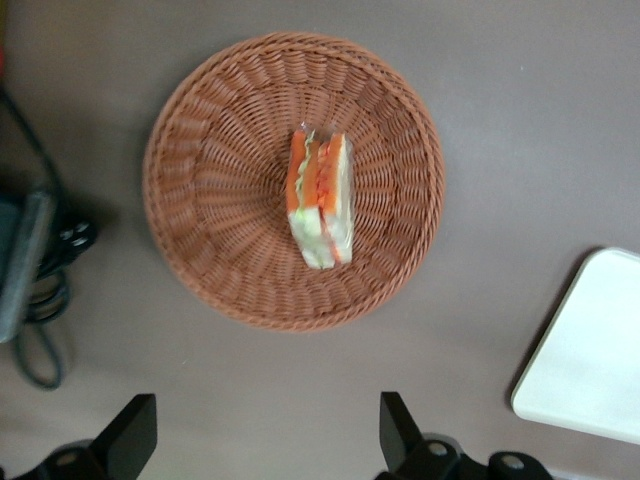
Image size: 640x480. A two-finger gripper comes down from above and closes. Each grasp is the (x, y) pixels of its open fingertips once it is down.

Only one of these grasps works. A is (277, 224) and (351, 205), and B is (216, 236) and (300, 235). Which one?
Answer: A

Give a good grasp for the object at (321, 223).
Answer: [[276, 220], [356, 218]]

